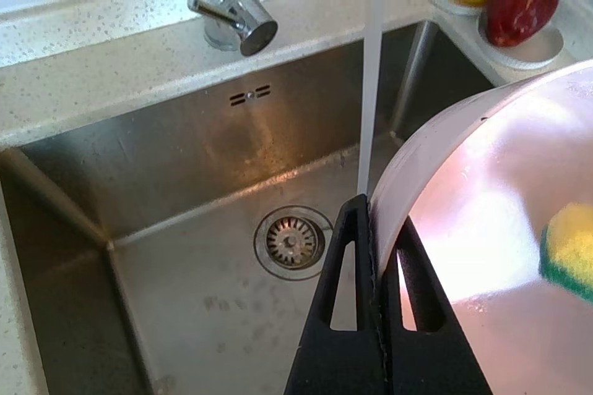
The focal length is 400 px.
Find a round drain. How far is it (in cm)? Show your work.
Position in the image: (294, 229)
Edges: (280, 277), (301, 206)
Size in the image = sqrt((301 - 280)^2 + (277 - 206)^2) = 74 px
Real size: about 11.1 cm
Distance from the camera = focal length * real size / size in the image = 400 * 11.1 / 74 = 60.0 cm
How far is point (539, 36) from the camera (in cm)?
46.6
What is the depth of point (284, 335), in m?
0.513
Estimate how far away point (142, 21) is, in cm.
42.8
